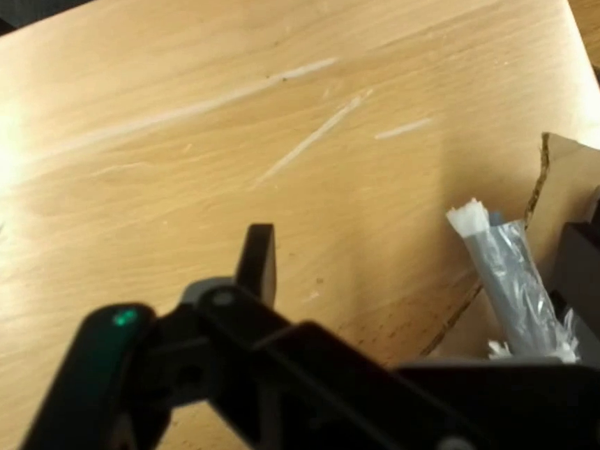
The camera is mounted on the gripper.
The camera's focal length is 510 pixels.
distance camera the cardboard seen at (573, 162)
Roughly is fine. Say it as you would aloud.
Two hundred five millimetres
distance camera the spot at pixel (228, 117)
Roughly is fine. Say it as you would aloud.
Two hundred seventy millimetres
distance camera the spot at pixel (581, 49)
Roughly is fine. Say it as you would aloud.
Two hundred fifty-eight millimetres
